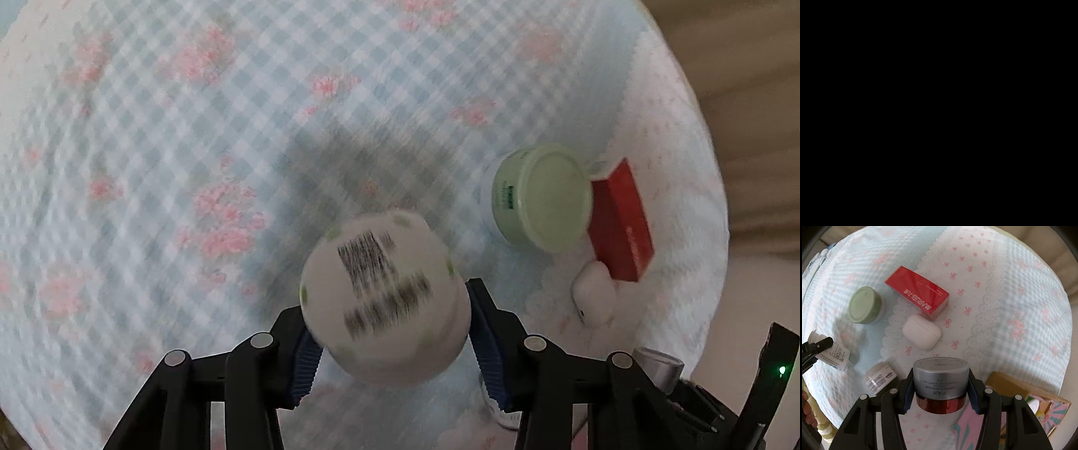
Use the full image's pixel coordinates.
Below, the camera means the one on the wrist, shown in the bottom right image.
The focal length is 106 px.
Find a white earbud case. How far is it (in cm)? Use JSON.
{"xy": [921, 332], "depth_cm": 16.5}
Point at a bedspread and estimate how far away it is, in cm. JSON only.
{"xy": [1017, 303], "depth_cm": 16.4}
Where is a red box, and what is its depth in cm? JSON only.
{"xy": [917, 292], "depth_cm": 14.1}
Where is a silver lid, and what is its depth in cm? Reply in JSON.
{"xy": [941, 377], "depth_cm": 8.0}
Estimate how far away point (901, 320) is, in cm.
17.0
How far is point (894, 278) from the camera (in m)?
0.143
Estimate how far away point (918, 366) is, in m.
0.090
